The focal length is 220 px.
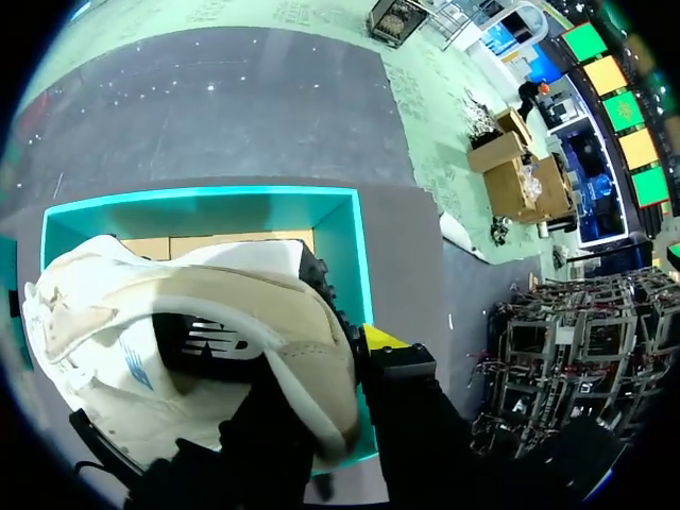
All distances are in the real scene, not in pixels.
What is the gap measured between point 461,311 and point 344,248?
5.330 feet

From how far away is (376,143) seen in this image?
1.419 metres

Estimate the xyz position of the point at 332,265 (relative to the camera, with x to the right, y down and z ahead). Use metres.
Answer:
(-0.015, 0.024, 0.263)

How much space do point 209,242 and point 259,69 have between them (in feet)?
5.147

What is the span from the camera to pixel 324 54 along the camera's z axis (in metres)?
1.417

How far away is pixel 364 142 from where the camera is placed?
4.530 ft

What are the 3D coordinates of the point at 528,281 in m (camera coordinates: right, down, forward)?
(2.322, 0.462, 2.122)

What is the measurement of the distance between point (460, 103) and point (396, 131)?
4.955ft

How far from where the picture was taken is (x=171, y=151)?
2.816 feet

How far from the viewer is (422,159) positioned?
1.575 meters

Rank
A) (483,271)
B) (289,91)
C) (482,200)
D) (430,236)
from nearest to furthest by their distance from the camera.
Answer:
(430,236) < (289,91) < (483,271) < (482,200)

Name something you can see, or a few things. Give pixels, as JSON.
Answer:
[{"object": "shoe", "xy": [215, 317]}]

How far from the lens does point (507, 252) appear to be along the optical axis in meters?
1.914

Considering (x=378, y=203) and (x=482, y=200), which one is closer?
(x=378, y=203)

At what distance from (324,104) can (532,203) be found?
211.5 centimetres

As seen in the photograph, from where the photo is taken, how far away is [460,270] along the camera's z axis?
1544 mm

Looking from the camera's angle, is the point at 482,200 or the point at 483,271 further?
the point at 482,200

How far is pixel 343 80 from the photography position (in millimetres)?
1435
